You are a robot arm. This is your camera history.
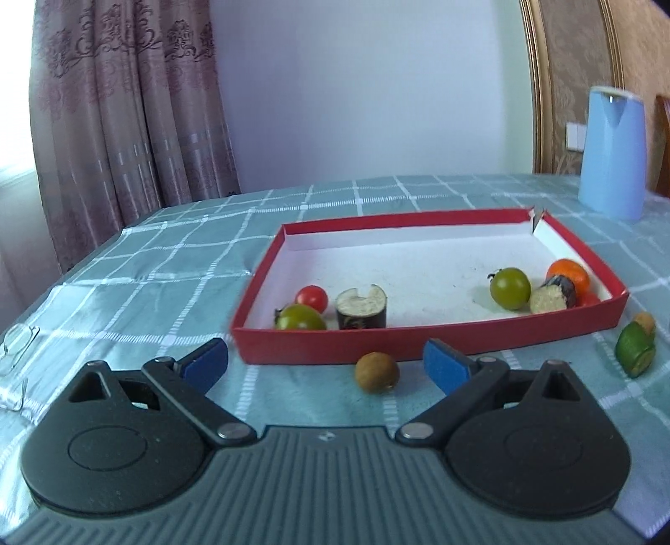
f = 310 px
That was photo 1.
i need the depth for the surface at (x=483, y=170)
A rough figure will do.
101cm

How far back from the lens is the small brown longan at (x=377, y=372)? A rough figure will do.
17cm

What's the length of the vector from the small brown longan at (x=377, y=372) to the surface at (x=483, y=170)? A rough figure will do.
109cm

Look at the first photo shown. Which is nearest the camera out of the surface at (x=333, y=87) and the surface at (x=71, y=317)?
The surface at (x=71, y=317)

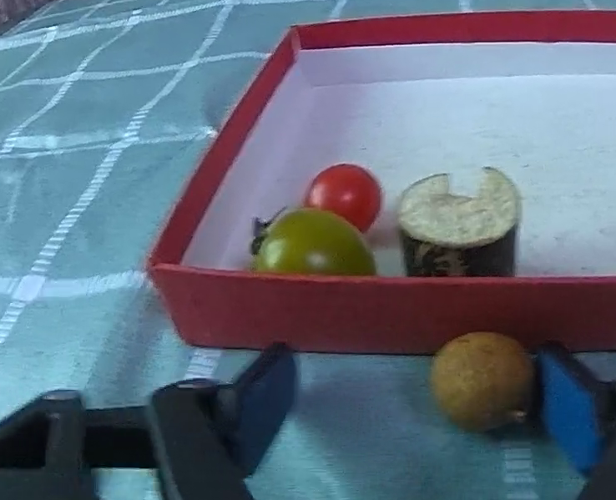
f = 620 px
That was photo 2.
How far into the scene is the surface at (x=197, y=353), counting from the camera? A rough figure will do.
19cm

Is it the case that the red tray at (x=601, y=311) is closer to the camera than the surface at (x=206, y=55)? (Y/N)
Y

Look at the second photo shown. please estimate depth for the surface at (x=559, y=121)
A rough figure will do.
25cm

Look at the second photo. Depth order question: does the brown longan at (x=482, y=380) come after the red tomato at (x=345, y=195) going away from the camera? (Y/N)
N

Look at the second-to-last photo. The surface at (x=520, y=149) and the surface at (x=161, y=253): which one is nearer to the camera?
The surface at (x=161, y=253)

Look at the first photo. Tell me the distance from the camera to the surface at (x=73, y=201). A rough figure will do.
66cm

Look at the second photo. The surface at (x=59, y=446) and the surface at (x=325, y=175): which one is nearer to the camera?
The surface at (x=59, y=446)

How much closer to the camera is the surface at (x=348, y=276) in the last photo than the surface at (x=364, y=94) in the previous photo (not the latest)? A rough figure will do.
86cm

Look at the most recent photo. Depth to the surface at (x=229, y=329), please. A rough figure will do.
18cm

